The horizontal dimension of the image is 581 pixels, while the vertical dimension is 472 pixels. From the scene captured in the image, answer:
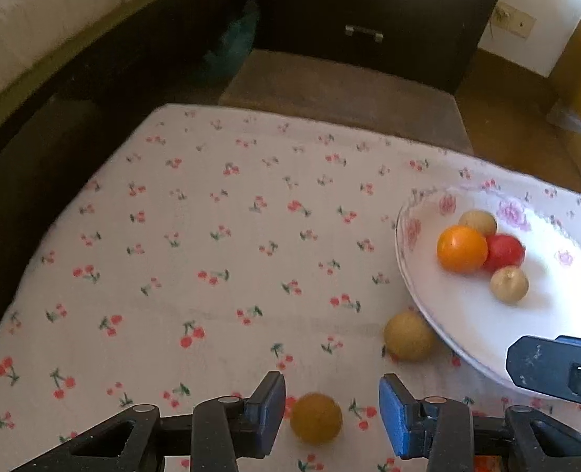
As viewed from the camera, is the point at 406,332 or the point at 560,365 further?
the point at 406,332

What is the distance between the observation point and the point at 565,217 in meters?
0.345

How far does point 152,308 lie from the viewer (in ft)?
0.693

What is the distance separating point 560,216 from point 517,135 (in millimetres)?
813

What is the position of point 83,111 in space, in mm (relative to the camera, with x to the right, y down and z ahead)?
(-179, -112, 295)

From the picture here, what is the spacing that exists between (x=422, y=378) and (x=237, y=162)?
21.9 cm

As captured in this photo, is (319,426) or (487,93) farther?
(487,93)

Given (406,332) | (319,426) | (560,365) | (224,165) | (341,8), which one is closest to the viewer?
(560,365)

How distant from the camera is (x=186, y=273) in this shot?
0.233 meters

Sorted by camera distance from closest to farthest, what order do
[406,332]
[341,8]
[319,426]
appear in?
[319,426] < [406,332] < [341,8]

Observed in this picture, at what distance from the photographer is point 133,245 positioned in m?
0.241

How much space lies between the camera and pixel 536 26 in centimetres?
103.9

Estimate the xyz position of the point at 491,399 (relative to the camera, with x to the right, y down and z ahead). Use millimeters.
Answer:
(120, 96, 199)

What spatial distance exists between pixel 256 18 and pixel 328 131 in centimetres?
61.7

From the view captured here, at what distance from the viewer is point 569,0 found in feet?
3.001

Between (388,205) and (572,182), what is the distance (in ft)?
3.084

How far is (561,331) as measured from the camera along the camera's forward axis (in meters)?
0.232

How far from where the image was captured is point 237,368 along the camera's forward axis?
19.6cm

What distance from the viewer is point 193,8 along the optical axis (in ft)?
1.635

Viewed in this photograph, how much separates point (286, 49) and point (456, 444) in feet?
3.223

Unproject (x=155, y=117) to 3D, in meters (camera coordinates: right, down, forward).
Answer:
(-0.134, -0.119, 0.362)

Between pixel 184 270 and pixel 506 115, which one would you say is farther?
pixel 506 115

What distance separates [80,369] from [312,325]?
0.133 meters
